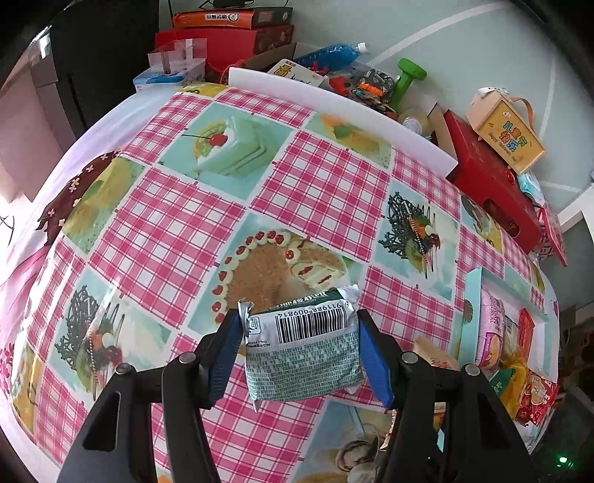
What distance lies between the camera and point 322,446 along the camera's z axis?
0.449 feet

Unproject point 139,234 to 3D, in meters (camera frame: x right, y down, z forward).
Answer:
(-0.145, -0.019, 0.175)

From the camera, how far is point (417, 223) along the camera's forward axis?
24.3 centimetres

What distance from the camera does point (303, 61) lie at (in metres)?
0.407

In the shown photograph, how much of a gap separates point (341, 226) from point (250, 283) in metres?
0.104

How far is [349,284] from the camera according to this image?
7.74 inches

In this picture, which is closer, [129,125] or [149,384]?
[149,384]

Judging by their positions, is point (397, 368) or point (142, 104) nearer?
point (397, 368)

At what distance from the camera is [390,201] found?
24.3 cm

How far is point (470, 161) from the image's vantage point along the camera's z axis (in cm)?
30.5

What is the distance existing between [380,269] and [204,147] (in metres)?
0.226

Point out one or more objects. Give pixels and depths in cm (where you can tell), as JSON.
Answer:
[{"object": "green-and-white snack packet", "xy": [303, 349], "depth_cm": 10.5}, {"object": "green dumbbell", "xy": [408, 81], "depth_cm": 38.1}, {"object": "blue bottle", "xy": [330, 53]}, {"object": "white board", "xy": [334, 108], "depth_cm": 28.8}, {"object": "orange box", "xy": [509, 130]}]

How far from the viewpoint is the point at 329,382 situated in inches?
4.22

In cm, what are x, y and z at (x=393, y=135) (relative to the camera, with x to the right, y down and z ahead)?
(14.8, -18.3, 28.9)

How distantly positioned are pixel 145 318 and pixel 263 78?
0.363 m

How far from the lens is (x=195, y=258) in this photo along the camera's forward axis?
0.178 m

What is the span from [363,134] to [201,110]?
219 millimetres

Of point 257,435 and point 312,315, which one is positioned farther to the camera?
point 257,435
